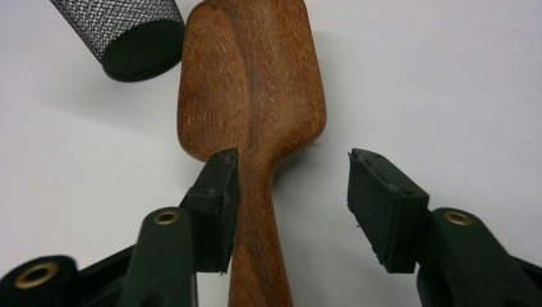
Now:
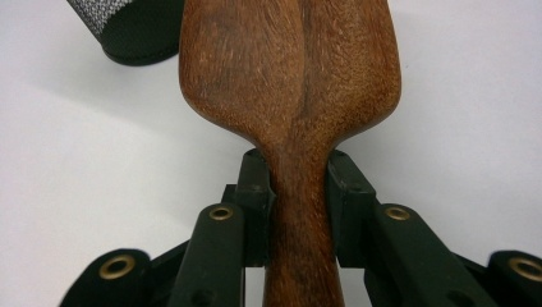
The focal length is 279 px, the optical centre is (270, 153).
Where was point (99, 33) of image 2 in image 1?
[100, 56]
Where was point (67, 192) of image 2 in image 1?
[67, 194]
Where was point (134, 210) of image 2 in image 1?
[129, 206]
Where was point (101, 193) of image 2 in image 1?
[99, 193]
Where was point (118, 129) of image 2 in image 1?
[115, 137]
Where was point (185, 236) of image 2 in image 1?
hidden
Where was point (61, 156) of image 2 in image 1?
[63, 163]
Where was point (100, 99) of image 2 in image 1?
[100, 111]
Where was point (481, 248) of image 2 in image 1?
hidden
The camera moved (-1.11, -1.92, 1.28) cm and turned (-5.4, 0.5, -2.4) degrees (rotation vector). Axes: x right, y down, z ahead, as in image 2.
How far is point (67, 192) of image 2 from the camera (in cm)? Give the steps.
Same point in image 1: (67, 194)
Lens distortion: small
Corrected for the turn = (67, 194) rotated by (5.4, -0.5, 2.4) degrees = (64, 159)
Disparity in y = 159 − 192 = -33 px
Pixels from centre = 159 − 153 = 6 px
Depth = (focal length × move down − pixels from centre × move ahead) ÷ disparity = (279 × (-1.92) − 6 × 1.28) ÷ (-33) = (-535.68 − 7.68) ÷ (-33) = -543.36 ÷ (-33) = 16.5 cm
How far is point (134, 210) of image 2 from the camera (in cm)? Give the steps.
Same point in image 1: (129, 206)
Lens distortion: small
Corrected for the turn = (129, 206) rotated by (5.4, -0.5, 2.4) degrees = (126, 173)
Disparity in y = 173 − 210 = -37 px
Pixels from centre = 173 − 153 = 20 px
Depth = (focal length × move down − pixels from centre × move ahead) ÷ disparity = (279 × (-1.92) − 20 × 1.28) ÷ (-37) = (-535.68 − 25.6) ÷ (-37) = -561.28 ÷ (-37) = 15.2 cm
